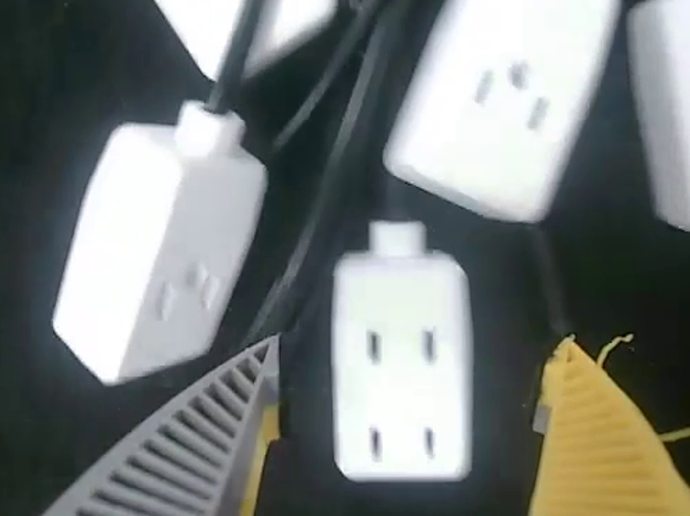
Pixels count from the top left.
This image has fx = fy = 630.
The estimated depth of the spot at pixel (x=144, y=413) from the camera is 16.3 cm.
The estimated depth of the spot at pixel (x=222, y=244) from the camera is 13.9 cm.
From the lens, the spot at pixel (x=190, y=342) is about 14.3 cm away.
